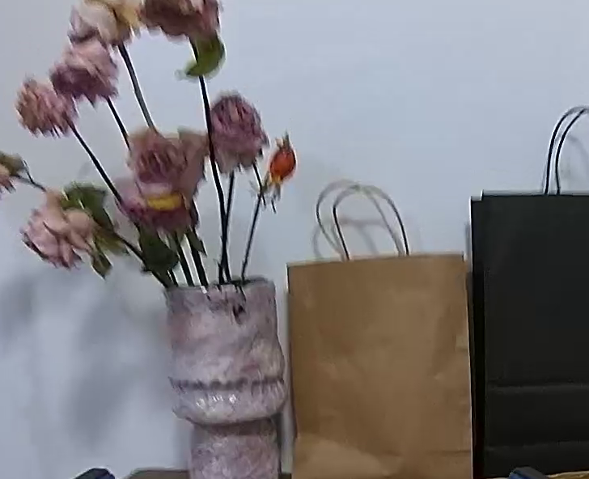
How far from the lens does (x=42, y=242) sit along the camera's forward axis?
0.550m

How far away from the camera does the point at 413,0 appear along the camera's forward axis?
0.714 meters

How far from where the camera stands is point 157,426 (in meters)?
0.769

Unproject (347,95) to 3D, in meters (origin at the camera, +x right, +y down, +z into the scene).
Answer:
(0.064, -0.178, 0.728)

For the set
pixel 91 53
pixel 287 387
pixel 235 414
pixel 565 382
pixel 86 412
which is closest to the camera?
pixel 91 53

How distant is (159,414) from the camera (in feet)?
2.523

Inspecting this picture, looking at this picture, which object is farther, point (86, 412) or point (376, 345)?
point (86, 412)

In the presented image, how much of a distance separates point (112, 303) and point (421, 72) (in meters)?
0.496

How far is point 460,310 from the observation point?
63.5 cm

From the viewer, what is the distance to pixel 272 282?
2.217ft

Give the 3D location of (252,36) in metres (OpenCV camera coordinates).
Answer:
(-0.054, -0.263, 0.751)

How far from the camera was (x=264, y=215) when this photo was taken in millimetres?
745

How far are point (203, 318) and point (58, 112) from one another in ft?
0.893

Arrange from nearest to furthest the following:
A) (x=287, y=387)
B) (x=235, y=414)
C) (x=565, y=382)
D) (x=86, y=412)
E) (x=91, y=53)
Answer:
1. (x=91, y=53)
2. (x=565, y=382)
3. (x=235, y=414)
4. (x=287, y=387)
5. (x=86, y=412)

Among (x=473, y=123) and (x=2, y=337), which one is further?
(x=2, y=337)

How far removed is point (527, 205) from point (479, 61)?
0.216 metres

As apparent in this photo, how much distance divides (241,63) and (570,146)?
1.382ft

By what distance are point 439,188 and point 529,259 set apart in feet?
0.525

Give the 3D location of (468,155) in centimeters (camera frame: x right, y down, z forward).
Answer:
(20.7, -10.4, 70.0)

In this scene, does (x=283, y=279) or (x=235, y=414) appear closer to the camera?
(x=235, y=414)

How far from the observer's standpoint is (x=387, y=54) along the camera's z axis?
2.360 ft

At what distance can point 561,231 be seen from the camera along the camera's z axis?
578mm

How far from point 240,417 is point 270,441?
65mm
